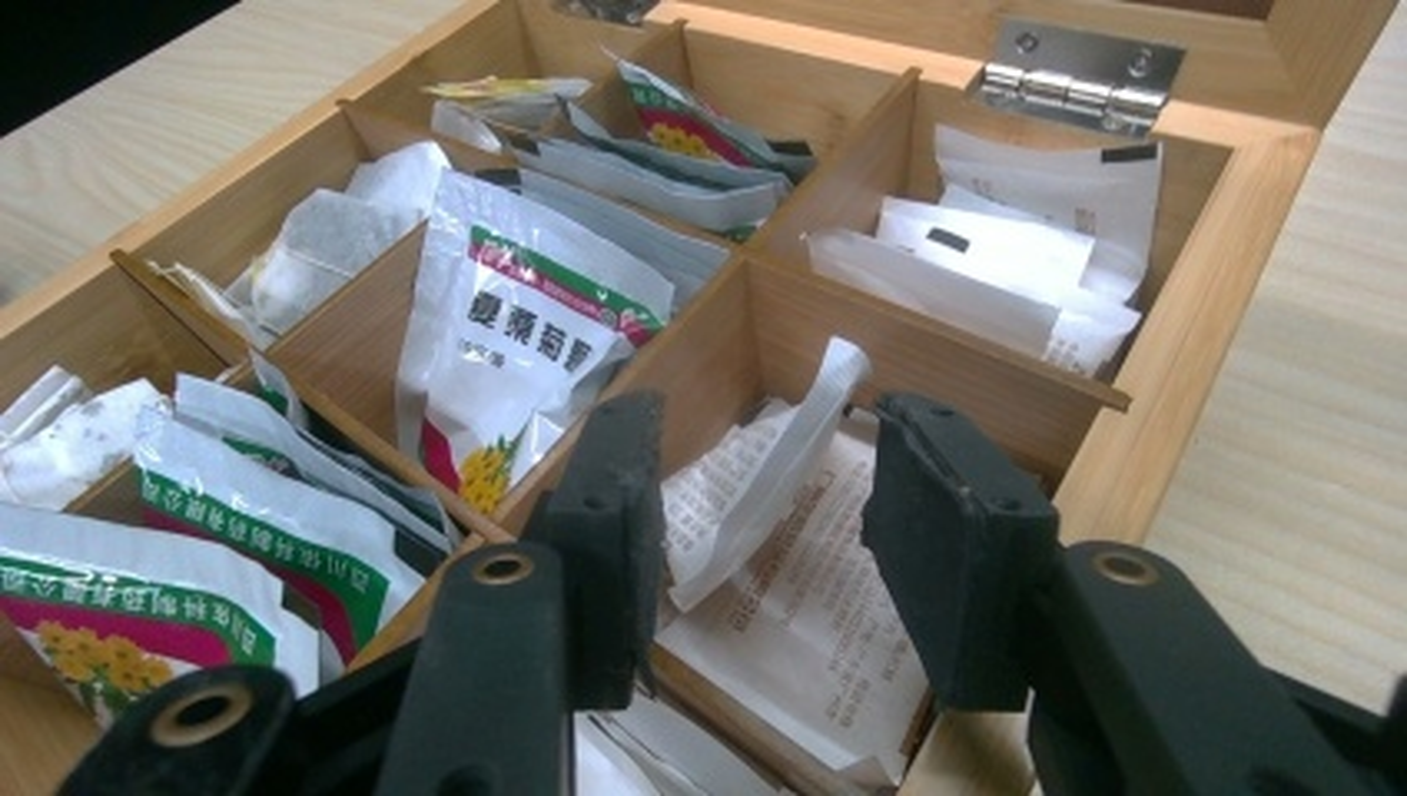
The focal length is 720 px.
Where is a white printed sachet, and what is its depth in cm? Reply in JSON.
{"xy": [539, 303], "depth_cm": 15.4}
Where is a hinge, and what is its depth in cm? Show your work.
Location: (1083, 77)
Edge pixels: (990, 63), (1167, 93)
Size in pixels = √((1167 - 990)² + (93 - 63)²) = 180 px
Real size ≈ 3.7 cm
Depth = focal length · real size / size in pixels = 720 · 3.7 / 180 = 14.8 cm
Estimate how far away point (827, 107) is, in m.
0.185
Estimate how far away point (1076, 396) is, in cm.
11.2
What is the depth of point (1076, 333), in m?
0.151
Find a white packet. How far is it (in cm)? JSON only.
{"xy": [134, 605], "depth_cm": 11.9}
